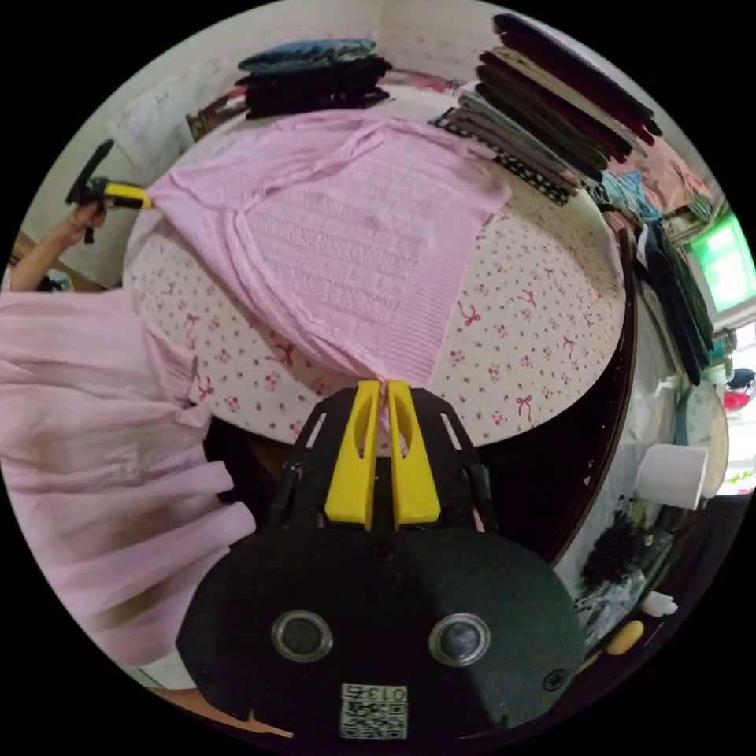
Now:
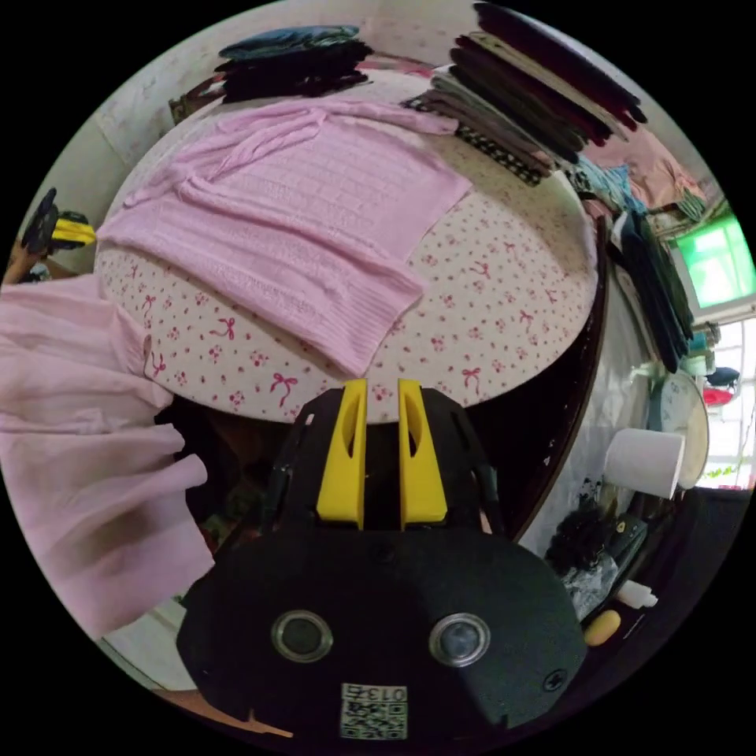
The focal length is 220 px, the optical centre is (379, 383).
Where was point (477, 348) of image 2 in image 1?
[528, 376]
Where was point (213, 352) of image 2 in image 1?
[270, 378]
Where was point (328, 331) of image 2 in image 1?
[393, 361]
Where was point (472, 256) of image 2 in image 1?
[519, 284]
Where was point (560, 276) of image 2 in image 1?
[594, 298]
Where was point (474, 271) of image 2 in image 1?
[522, 299]
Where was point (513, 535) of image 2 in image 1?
[556, 553]
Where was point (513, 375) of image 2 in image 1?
[559, 400]
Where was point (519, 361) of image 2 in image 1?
[564, 386]
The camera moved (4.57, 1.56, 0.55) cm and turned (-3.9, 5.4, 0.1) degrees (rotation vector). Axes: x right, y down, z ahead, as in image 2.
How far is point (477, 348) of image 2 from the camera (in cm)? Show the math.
In image 1: (528, 376)
Lens distortion: too large to triangulate
Depth by eye ~ 25.1 cm
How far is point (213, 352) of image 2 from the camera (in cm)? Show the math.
In image 1: (270, 378)
Lens distortion: too large to triangulate
Depth by eye ~ 20.5 cm
